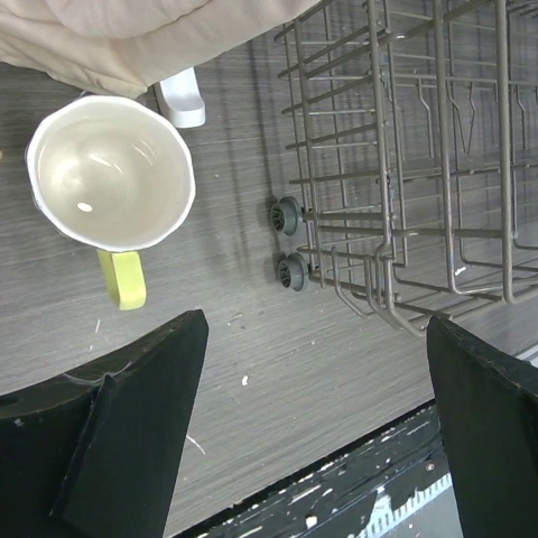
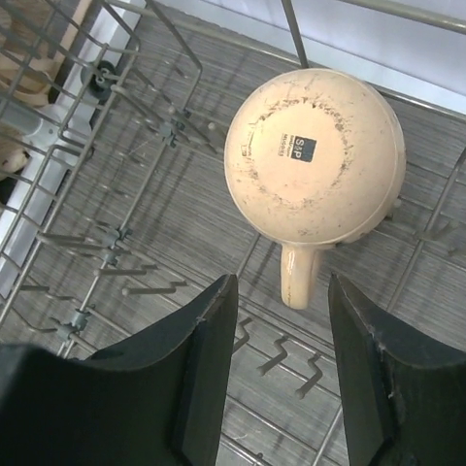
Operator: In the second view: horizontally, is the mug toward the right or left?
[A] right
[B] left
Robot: [A] right
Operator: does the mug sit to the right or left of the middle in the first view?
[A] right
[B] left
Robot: [B] left
